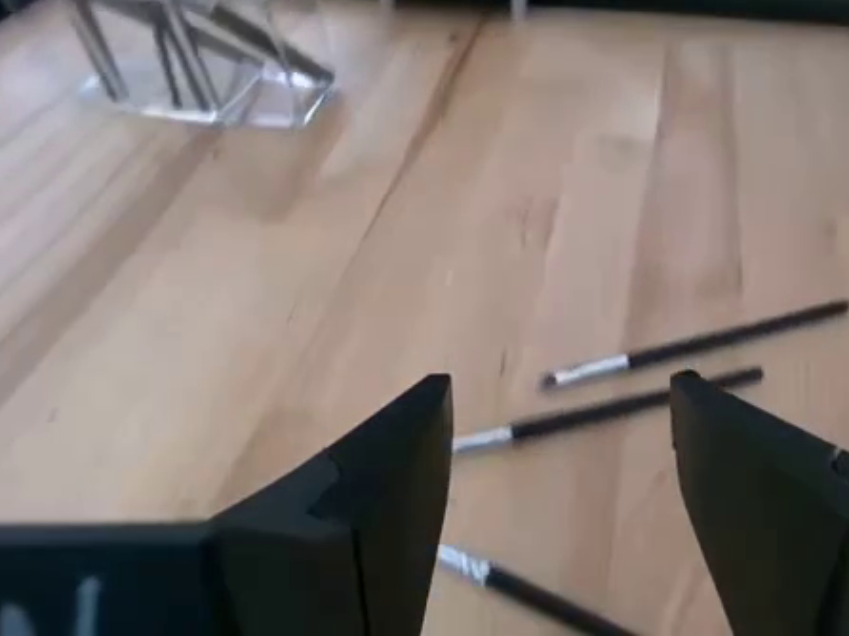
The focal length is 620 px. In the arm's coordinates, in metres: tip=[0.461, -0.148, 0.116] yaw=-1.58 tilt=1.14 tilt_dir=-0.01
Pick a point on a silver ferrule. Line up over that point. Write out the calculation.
Silver ferrule: at (457, 560)
Going straight down, the gripper lands at: (539, 624)
Error right in the image ≈ -0.026 m
Error up in the image ≈ 0.020 m
Image right, in the arm's axes = (cos(yaw), sin(yaw)) = (cos(-1.58), sin(-1.58)) = (-0.009, -1.000)
Image up, in the arm's axes = (-sin(yaw), cos(yaw)) = (1.000, -0.009)
Move = error right × image right + error up × image up = -0.026 × (-0.009, -1.000) + 0.020 × (1.000, -0.009) = (0.020, 0.026) m
Target = tip + move = (0.461, -0.148) + (0.020, 0.026) = (0.481, -0.122) m
Length of the move = √(0.020² + 0.026²) = 0.033 m
Already lined up (within 0.02 m)? 0.033 ≥ 0.02, so no
